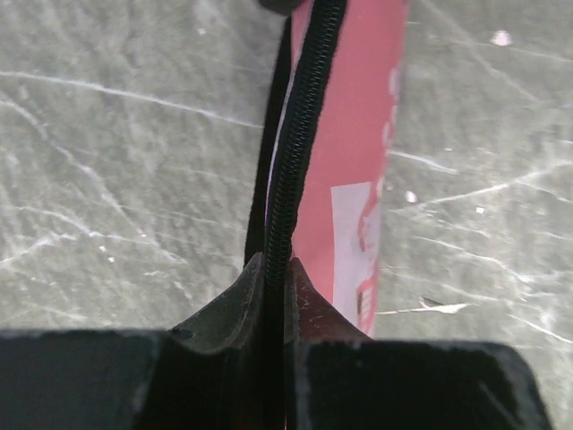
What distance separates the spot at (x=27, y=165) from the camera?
28.8 cm.
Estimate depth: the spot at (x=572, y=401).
28.1 cm.
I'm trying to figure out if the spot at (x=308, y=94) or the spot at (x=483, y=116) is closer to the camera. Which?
The spot at (x=308, y=94).
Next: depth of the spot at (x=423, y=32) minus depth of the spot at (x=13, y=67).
-4.1 cm.
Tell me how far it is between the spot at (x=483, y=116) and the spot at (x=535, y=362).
18.4 cm.
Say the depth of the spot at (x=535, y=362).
27.6 cm.
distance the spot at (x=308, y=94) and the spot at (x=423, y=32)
15.4 cm.
